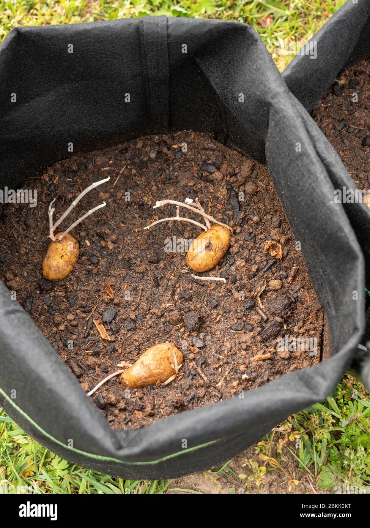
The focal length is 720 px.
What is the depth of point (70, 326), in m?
0.774
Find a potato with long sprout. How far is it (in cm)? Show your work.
Position in the image: (64, 241)
Edges: (49, 280), (96, 181)
Size in pixels = √((96 - 49)² + (280 - 181)²) = 110 px
True size ≈ 11.7 cm
Depth = focal length · true size / size in pixels = 720 · 11.7 / 110 = 76.6 cm
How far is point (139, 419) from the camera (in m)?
0.726
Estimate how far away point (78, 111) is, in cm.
76.9
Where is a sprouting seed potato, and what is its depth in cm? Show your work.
Position in the image: (154, 366)
Edges: (122, 383), (180, 352)
Size in pixels = √((180 - 122)² + (383 - 352)²) = 66 px
True size ≈ 6.7 cm
Depth = focal length · true size / size in pixels = 720 · 6.7 / 66 = 73.1 cm
